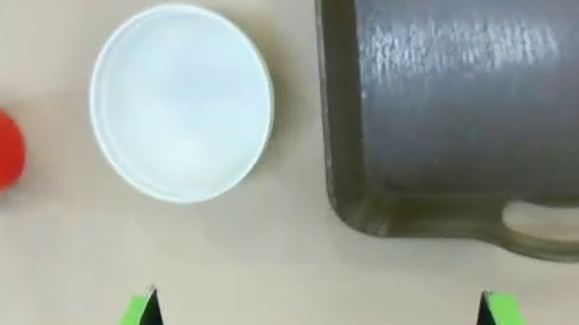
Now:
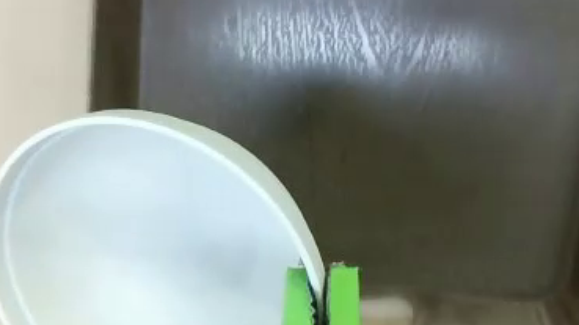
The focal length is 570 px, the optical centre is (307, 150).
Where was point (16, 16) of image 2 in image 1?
out of view
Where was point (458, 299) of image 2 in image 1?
out of view
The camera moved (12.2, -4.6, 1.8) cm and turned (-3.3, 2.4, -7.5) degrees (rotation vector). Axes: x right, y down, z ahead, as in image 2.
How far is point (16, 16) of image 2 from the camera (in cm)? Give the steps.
Same point in image 1: out of view, so can't triangulate
Estimated depth ≈ 32.0 cm
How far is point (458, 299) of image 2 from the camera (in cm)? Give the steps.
Same point in image 1: out of view, so can't triangulate
Estimated depth ≈ 29.8 cm
